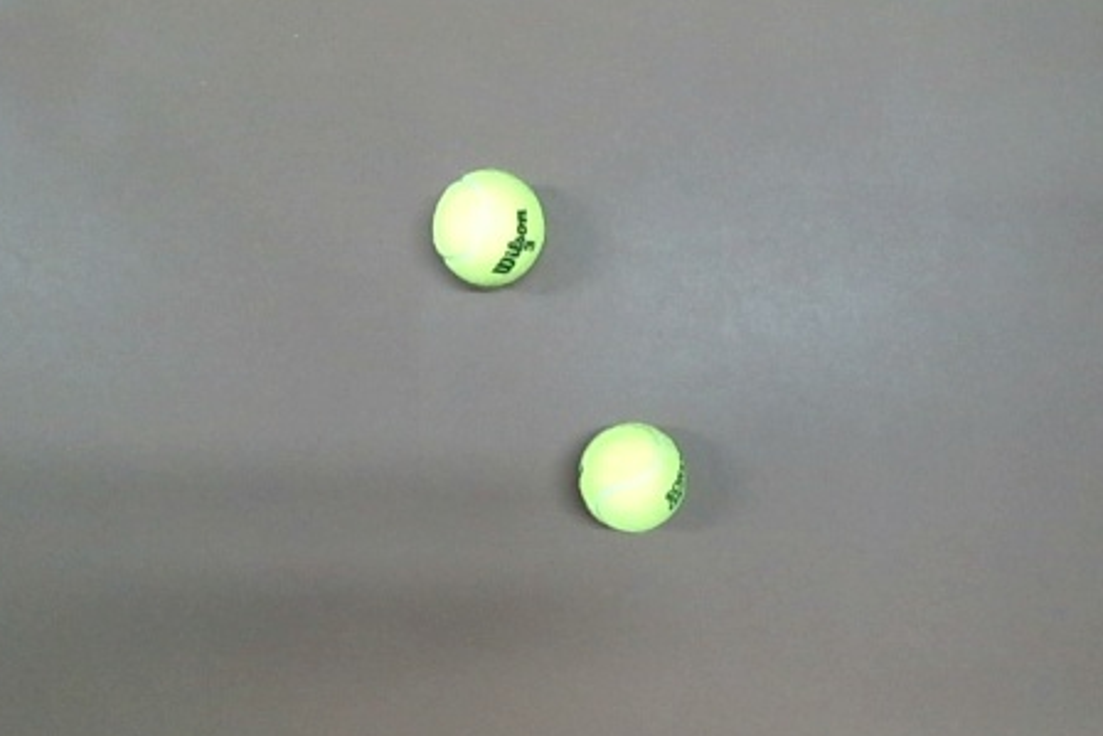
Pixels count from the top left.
To fit around the tennis ball at pixel column 488, row 230, the fingers should spread seven centimetres.
The depth of the tennis ball at pixel column 488, row 230 is fifty-six centimetres.
